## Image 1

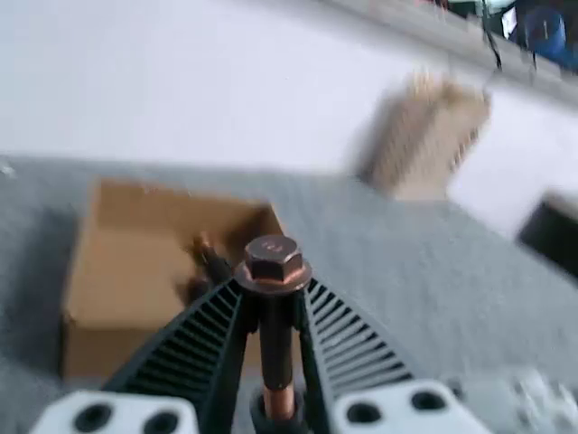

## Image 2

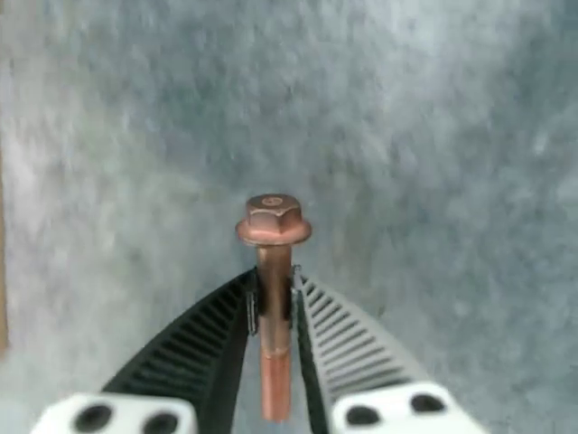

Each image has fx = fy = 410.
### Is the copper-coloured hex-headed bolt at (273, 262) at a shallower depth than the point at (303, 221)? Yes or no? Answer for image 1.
Yes.

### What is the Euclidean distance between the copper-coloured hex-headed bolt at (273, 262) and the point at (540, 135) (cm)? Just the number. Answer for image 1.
89.5

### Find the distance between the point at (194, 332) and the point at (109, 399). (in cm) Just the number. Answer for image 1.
2.8

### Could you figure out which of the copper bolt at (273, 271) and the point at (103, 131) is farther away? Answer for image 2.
point at (103, 131)

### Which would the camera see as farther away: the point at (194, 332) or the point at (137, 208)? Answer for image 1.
point at (137, 208)

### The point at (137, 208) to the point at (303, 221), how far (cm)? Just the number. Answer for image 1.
20.1

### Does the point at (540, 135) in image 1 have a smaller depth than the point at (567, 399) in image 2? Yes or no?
No.

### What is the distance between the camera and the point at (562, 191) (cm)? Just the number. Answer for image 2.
12.3

